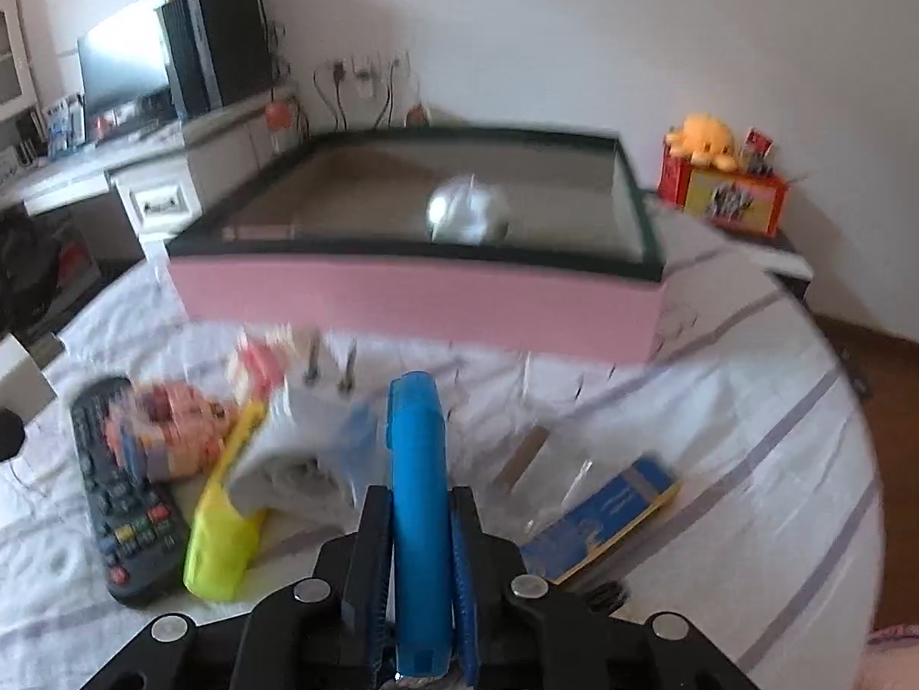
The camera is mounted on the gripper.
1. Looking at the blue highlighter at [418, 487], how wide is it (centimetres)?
1.3 centimetres
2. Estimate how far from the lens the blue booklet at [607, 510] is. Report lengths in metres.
0.145 metres
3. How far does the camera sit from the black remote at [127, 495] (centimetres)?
17.1 centimetres
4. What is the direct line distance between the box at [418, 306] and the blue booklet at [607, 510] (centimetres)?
13.0 centimetres
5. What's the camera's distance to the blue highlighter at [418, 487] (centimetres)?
11.1 centimetres
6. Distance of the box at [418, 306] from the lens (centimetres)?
22.5 centimetres
